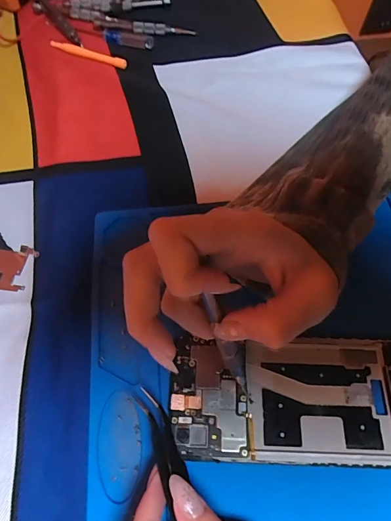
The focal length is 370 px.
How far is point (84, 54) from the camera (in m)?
0.363
